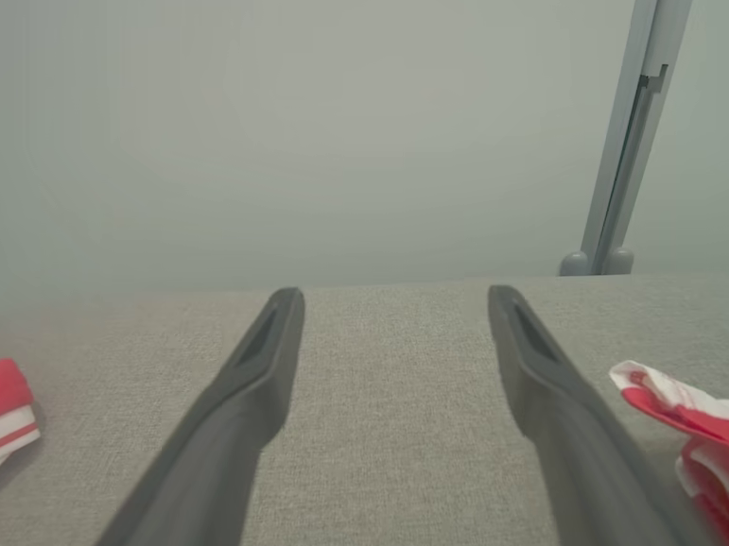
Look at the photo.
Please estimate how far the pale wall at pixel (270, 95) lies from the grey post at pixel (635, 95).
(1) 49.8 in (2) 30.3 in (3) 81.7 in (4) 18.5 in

4

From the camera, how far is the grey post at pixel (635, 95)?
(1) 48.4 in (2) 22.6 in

2

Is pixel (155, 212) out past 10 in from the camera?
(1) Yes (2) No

1

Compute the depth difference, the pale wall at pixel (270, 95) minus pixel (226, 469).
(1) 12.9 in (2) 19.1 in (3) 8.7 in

2

